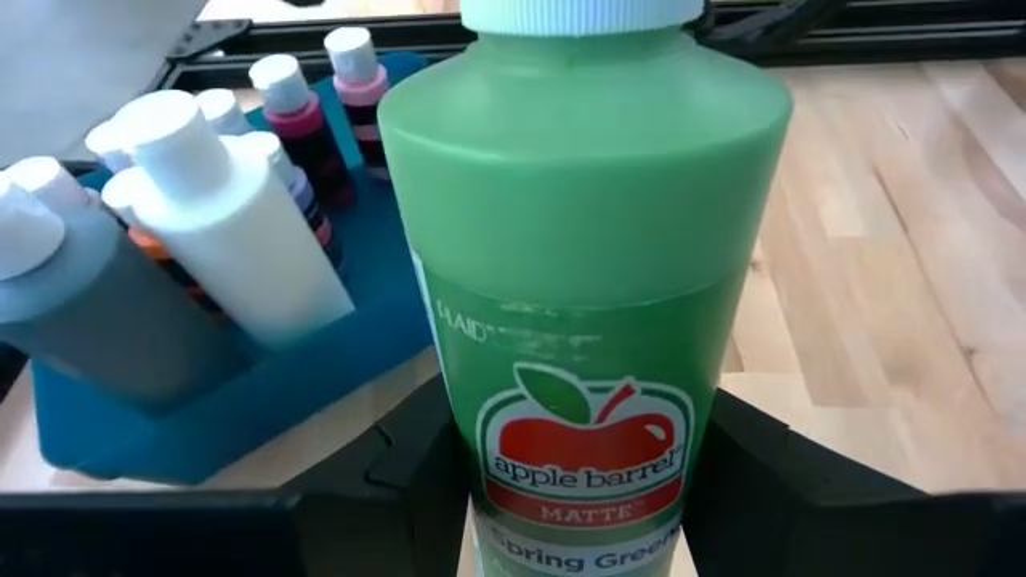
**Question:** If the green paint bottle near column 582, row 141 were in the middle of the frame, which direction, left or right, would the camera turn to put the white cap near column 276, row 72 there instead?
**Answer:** left

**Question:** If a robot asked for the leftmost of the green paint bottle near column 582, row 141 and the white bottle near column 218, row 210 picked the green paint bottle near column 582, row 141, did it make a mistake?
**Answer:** yes

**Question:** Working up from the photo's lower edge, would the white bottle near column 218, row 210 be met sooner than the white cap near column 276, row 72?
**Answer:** yes

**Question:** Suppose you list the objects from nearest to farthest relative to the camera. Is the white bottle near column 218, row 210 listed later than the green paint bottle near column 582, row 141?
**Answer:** yes

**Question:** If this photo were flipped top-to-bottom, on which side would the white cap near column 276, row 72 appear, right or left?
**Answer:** left

